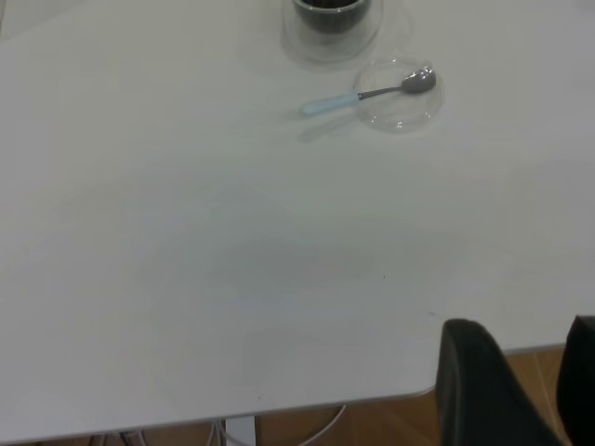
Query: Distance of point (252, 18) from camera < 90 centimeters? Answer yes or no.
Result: yes
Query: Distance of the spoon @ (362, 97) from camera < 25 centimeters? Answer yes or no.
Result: no
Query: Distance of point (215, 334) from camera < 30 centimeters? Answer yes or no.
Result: no
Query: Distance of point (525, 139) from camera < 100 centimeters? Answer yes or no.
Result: yes
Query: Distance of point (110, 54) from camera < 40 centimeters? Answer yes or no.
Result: no
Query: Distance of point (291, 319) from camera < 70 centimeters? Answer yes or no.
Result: yes
